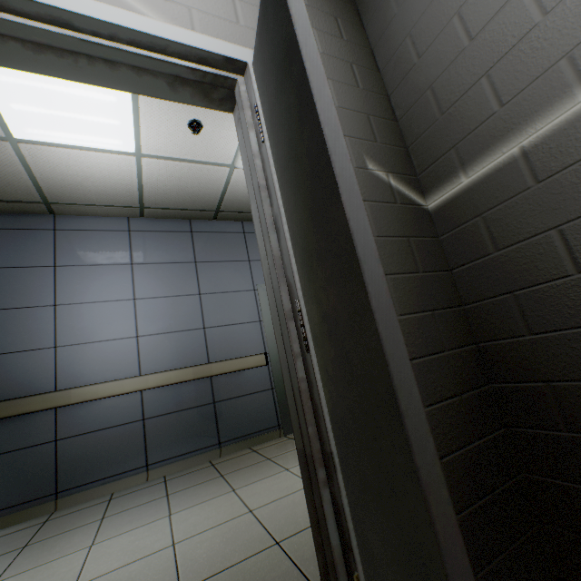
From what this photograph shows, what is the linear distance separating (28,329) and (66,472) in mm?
1567

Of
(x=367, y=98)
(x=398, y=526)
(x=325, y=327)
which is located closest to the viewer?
(x=398, y=526)

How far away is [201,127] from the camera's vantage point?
283 cm

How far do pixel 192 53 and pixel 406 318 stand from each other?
1.29 metres

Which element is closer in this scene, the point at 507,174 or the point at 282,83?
the point at 282,83

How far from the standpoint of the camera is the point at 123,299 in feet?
12.1

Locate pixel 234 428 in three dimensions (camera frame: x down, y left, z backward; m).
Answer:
(1.78, 0.72, -3.76)

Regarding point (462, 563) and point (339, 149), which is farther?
point (339, 149)

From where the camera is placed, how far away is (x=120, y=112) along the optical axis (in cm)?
253

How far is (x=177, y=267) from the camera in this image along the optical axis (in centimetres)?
409

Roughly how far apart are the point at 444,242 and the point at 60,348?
3922 millimetres

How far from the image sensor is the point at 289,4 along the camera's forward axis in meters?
0.76

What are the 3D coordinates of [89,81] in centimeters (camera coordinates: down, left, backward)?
(-80, 77, -111)

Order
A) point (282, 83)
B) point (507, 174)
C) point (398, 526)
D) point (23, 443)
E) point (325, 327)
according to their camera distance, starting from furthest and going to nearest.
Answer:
1. point (23, 443)
2. point (507, 174)
3. point (282, 83)
4. point (325, 327)
5. point (398, 526)

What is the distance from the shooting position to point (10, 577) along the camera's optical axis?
1805 millimetres

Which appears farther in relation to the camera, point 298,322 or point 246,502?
point 246,502

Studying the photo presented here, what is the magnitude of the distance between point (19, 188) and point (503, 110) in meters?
4.26

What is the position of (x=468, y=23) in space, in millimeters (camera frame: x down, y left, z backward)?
(-1084, -723, -1178)

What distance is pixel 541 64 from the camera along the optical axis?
3.22ft

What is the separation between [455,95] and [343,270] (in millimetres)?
1156

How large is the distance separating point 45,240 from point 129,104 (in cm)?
215

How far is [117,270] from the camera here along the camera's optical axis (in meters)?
3.76

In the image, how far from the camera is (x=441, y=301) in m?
1.24
